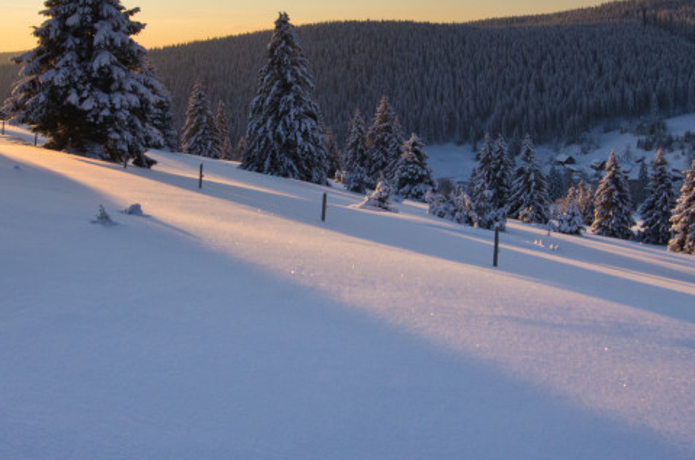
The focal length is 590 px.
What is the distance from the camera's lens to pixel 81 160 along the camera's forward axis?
1767cm

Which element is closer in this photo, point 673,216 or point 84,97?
point 84,97

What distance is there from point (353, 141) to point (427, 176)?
19.2m

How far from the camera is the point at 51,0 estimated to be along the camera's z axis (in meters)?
20.5

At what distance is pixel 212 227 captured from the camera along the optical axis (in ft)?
33.9

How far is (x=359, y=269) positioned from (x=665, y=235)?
170ft

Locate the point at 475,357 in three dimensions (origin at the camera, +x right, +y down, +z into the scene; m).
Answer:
(1.19, 1.19, 5.66)

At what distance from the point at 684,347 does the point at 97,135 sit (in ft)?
65.7

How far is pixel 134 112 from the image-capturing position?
21.7 metres

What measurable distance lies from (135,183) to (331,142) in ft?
178

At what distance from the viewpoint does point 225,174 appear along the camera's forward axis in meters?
24.7

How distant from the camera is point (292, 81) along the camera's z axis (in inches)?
1412

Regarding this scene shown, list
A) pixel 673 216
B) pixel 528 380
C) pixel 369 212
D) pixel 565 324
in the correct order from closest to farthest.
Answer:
pixel 528 380
pixel 565 324
pixel 369 212
pixel 673 216

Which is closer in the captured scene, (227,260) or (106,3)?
(227,260)

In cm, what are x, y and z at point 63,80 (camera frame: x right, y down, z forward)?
(-987, -518, 1984)

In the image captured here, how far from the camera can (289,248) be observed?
375 inches

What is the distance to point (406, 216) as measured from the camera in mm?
20730

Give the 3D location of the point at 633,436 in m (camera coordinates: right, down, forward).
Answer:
(2.10, 1.51, 4.51)

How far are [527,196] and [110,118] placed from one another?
40882mm

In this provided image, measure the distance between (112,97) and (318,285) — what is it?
628 inches

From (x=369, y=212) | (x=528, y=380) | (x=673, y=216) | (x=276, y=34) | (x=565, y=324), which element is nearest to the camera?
(x=528, y=380)

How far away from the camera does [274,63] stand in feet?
118

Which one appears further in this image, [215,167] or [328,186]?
[328,186]
